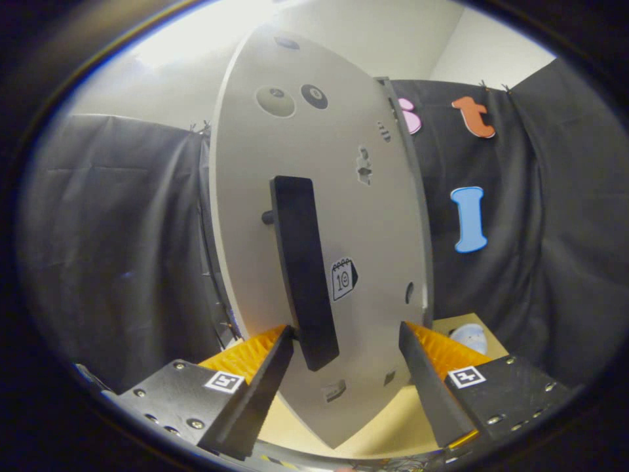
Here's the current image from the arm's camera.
sensor-to-point at (474, 274) distance	75.3 centimetres
range to the point at (227, 355)	9.9 centimetres
which farther the point at (512, 276) or the point at (443, 380)	The point at (512, 276)
greater camera distance (the point at (458, 259), the point at (222, 288))	The point at (222, 288)
depth reading for the point at (181, 339)	83.9 centimetres
the point at (458, 259) distance from the point at (443, 380)	90.5 centimetres
estimated 3D distance, the point at (512, 276) to the point at (474, 274)	23.3 centimetres
